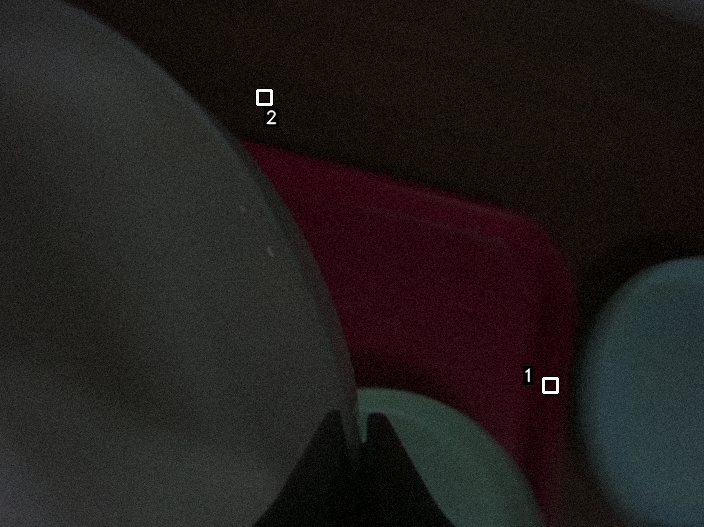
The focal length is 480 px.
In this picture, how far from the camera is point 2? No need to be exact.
Roughly 28 cm
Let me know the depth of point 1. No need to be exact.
Roughly 28 cm
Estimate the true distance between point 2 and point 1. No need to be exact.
Roughly 24 cm
